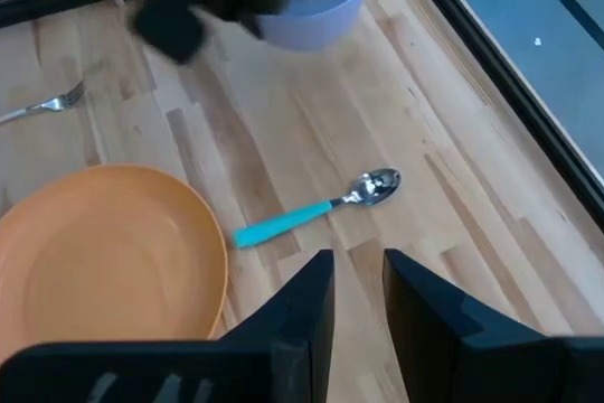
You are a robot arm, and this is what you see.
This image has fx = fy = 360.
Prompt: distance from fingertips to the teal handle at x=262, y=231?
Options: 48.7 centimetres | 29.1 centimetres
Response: 29.1 centimetres

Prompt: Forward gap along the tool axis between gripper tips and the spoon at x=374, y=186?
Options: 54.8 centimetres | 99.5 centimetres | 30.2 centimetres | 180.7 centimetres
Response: 30.2 centimetres

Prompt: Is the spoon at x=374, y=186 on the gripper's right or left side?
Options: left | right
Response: right

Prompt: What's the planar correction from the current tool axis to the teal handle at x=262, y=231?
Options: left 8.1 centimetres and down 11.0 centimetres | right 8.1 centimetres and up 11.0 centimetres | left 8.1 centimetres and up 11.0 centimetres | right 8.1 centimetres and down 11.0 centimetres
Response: left 8.1 centimetres and down 11.0 centimetres

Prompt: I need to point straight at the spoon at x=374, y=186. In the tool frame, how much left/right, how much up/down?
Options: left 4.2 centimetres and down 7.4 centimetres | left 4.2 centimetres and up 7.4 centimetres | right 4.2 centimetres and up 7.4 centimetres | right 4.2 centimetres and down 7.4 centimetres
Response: right 4.2 centimetres and down 7.4 centimetres

